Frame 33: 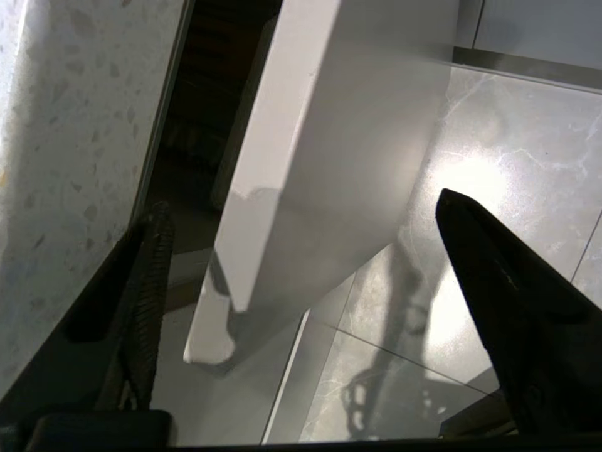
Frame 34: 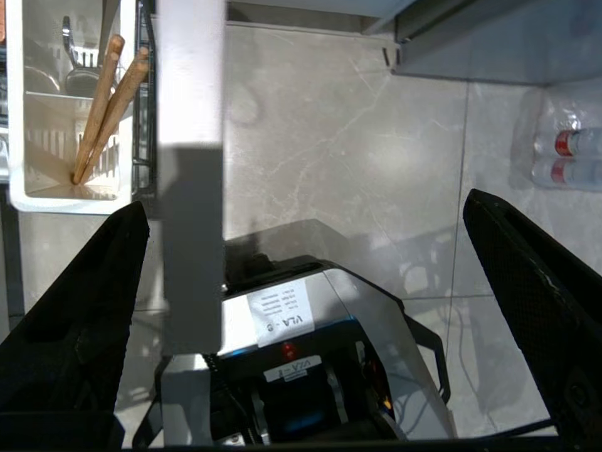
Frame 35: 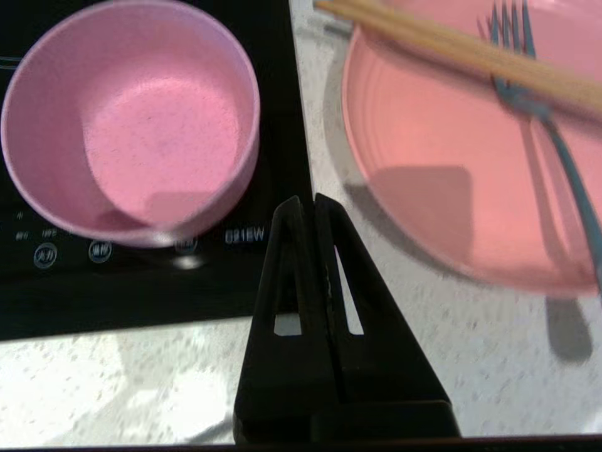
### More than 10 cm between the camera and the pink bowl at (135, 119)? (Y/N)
Y

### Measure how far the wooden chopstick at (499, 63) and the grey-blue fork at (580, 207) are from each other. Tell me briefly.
Approximately 8.1 cm.

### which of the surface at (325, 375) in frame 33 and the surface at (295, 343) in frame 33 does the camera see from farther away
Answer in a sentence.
That would be the surface at (325, 375) in frame 33.

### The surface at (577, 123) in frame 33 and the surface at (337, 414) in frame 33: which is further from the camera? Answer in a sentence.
The surface at (337, 414) in frame 33 is further away.

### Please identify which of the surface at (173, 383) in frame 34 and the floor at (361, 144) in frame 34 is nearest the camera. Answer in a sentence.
The surface at (173, 383) in frame 34 is nearer.

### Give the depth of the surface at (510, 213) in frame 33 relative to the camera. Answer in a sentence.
It's 83.4 cm away.

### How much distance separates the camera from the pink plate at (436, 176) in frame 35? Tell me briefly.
Depth: 21.5 cm.

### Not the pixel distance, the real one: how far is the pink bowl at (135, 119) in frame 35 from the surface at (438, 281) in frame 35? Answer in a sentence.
My estimate is 18.8 cm.

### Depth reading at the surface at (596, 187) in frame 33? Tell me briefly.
78.4 cm or so.

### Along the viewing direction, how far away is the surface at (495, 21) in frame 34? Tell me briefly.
About 64.5 cm from the camera.

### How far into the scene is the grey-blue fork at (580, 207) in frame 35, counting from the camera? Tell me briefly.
20.4 cm from the camera.

